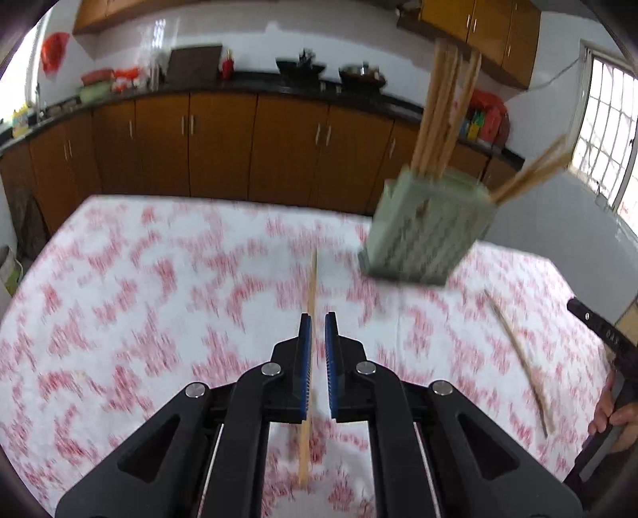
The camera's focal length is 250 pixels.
- Please estimate how far the point at (513, 255) lies from the point at (313, 149).
A. 21.3 in B. 91.3 in C. 188.7 in D. 44.1 in
- D. 44.1 in
- distance camera the point at (442, 230)
A. 9.7 in B. 5.3 in
- A. 9.7 in
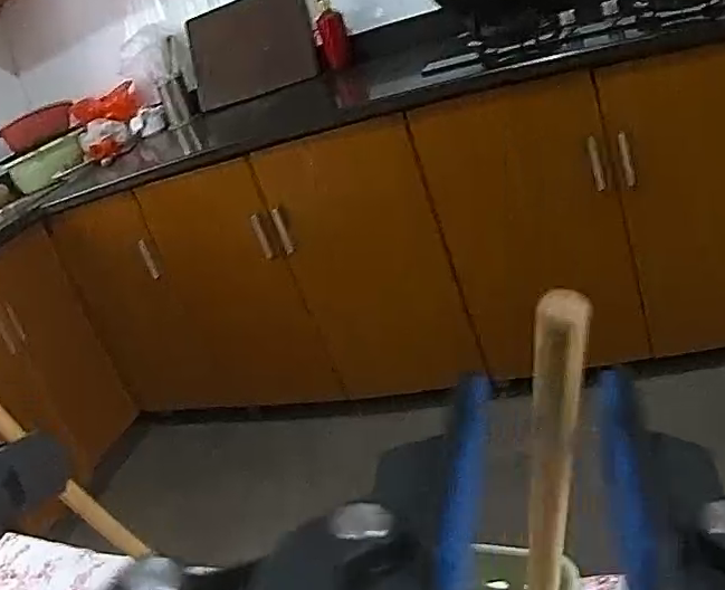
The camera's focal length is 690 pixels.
- Please estimate how far the point at (622, 359) lies from the point at (129, 243).
A. 10.8 in B. 49.4 in C. 5.0 in D. 23.0 in
- B. 49.4 in
- distance camera the point at (518, 354)
A. 59.8 in B. 30.6 in C. 116.8 in D. 15.7 in
- A. 59.8 in
